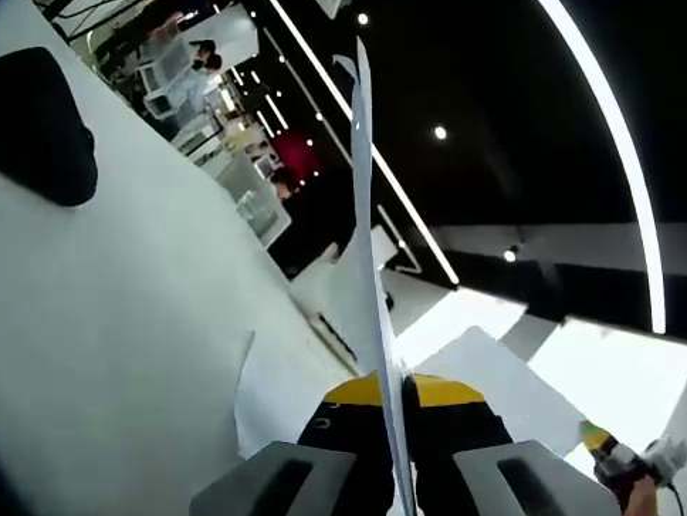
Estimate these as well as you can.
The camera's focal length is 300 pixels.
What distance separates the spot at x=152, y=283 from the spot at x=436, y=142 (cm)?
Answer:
356.5cm.
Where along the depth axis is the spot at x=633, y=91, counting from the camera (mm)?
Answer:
992mm.
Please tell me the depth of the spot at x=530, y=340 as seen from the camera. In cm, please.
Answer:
296.1cm.
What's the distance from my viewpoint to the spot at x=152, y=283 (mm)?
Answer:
168mm.
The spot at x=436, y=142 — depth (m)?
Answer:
3.229m.
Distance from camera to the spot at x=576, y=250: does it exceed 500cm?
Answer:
No.
